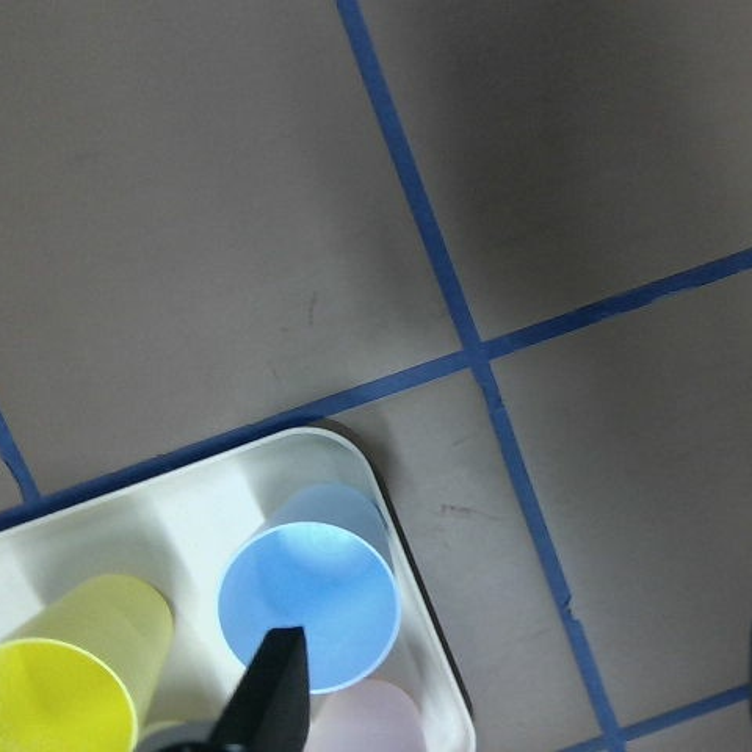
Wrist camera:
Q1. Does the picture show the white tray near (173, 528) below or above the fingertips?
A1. Above.

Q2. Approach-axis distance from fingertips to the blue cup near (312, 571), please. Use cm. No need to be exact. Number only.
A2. 22

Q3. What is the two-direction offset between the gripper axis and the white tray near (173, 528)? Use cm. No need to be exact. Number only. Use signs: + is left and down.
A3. [17, 5]

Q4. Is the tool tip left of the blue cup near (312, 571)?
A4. Nope.

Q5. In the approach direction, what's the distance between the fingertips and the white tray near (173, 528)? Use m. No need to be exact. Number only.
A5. 0.21

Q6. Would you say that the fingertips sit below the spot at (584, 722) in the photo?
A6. Nope.

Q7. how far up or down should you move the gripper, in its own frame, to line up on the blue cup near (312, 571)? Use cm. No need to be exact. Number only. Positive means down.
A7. 7

